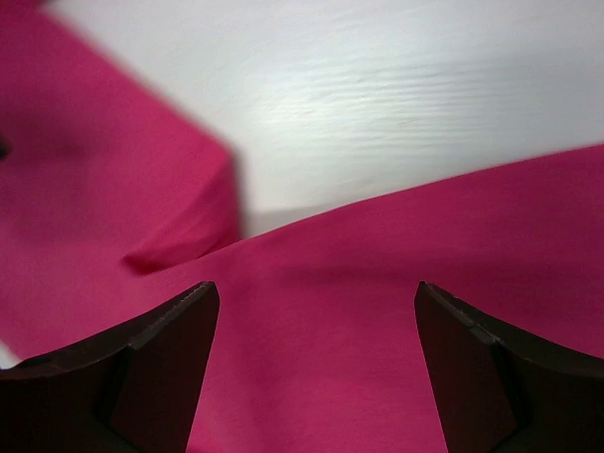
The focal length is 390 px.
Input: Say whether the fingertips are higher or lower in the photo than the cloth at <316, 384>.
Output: higher
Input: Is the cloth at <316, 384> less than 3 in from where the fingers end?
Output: no
